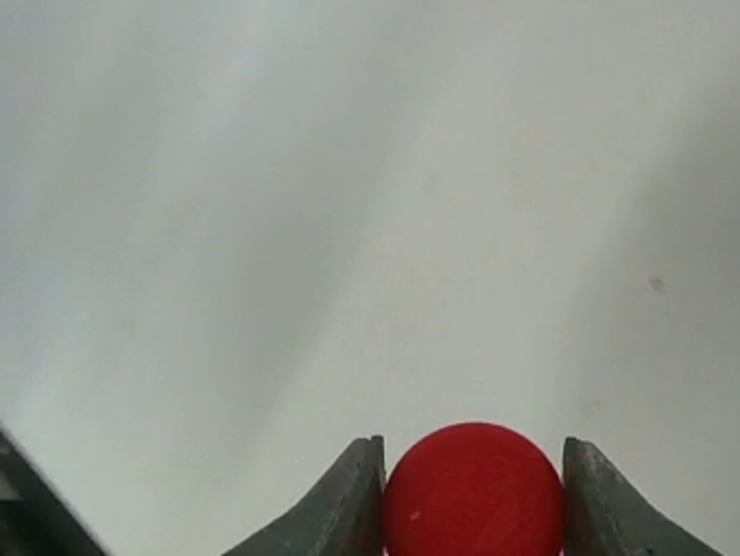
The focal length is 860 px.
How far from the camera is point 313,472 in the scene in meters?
0.37

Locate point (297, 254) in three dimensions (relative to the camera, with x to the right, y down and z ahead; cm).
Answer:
(-3.1, -1.0, 39.3)

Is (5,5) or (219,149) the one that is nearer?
(219,149)

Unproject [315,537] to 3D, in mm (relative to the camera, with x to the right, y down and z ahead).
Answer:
(-6, 30, 98)

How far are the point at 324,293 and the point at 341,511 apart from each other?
275 millimetres

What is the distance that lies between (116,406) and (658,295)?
0.28 m

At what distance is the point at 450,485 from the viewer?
4.98 inches

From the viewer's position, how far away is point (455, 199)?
350 mm

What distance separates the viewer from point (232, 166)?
0.43 metres

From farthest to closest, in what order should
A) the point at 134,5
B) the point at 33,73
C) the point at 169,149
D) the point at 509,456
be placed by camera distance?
the point at 33,73
the point at 134,5
the point at 169,149
the point at 509,456

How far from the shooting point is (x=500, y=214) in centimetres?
33.6

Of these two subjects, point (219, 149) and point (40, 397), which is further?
point (40, 397)

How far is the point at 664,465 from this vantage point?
278mm

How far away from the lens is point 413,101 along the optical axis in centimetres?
37.1

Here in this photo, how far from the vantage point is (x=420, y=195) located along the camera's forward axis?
360 millimetres

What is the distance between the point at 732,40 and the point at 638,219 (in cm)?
7.0

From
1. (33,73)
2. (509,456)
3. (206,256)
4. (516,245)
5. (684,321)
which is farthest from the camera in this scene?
(33,73)

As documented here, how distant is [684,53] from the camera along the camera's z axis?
0.30m

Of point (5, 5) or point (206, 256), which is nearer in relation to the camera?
point (206, 256)

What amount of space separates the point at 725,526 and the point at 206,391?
0.24 metres

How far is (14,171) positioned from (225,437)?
0.772ft

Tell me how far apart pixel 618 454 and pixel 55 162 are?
36.5cm

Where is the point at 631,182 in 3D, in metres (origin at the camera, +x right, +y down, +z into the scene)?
(0.095, -0.035, 0.306)
